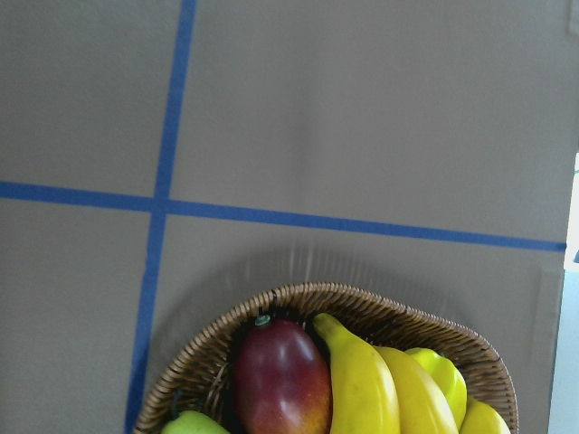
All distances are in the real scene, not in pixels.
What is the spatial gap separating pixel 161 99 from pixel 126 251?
102 mm

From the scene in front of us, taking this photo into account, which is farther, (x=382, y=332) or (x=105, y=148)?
(x=382, y=332)

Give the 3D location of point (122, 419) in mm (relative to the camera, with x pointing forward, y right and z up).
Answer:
(274, -110, -134)

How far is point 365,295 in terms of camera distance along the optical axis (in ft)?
0.940

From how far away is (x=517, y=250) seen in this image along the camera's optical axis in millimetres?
397

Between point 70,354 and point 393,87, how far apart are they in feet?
0.996

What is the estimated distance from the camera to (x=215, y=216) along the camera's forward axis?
0.290 m

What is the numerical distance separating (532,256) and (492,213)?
0.222ft

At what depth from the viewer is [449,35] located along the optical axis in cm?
35.7

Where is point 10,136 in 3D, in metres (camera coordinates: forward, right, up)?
(0.244, -0.164, 0.046)

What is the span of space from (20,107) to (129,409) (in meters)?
0.202

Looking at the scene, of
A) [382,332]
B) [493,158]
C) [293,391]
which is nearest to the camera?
[293,391]

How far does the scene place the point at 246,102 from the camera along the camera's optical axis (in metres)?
0.294

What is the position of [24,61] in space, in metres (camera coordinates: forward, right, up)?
(0.245, -0.156, 0.091)

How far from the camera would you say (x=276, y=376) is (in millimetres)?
251

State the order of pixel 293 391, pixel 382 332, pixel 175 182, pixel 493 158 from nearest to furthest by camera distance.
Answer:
pixel 293 391
pixel 175 182
pixel 382 332
pixel 493 158

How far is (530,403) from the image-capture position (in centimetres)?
41.3

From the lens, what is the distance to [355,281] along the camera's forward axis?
0.334 m

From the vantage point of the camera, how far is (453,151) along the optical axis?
0.364 m

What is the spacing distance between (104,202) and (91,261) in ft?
0.124

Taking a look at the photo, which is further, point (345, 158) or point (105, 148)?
point (345, 158)

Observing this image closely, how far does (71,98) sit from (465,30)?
320mm

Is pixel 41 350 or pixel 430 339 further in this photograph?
pixel 430 339
